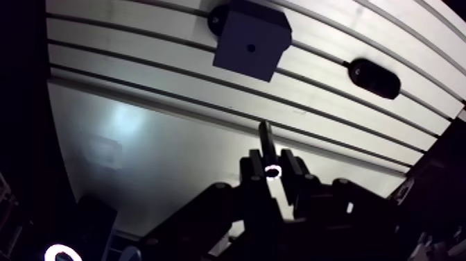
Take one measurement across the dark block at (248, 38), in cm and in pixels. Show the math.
Physical span ≈ 7.4 cm
Endpoints: (222, 30), (284, 50)
Apparent span = sqrt((284 - 222)^2 + (50 - 30)^2) = 65 px
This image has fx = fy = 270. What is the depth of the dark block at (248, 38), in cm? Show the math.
Depth = focal length * physical span / apparent span = 270 * 7.4 / 65 = 30.7 cm
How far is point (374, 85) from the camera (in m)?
0.349
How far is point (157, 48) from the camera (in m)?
0.378
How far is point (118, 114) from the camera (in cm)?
45.7
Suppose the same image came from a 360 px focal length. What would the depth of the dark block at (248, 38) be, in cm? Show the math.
Depth = focal length * physical span / apparent span = 360 * 7.4 / 65 = 41.0 cm
